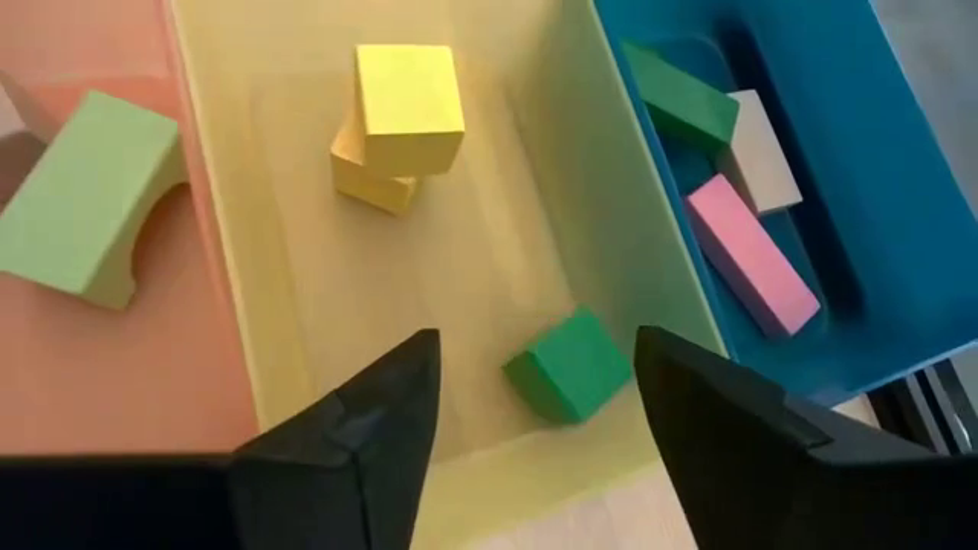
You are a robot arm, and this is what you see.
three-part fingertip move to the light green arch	5.1 in to the left, then 1.1 in up, then 2.0 in forward.
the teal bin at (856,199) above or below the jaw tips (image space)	Above.
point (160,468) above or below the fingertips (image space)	Below.
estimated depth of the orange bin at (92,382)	6.3 in.
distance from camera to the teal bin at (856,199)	8.6 in.
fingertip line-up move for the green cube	0.7 in to the right, then 1.3 in down.
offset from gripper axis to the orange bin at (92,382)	5.5 in to the left, then 1.3 in down.
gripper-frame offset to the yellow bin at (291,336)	3.2 in to the left, then 1.1 in down, then 2.4 in forward.
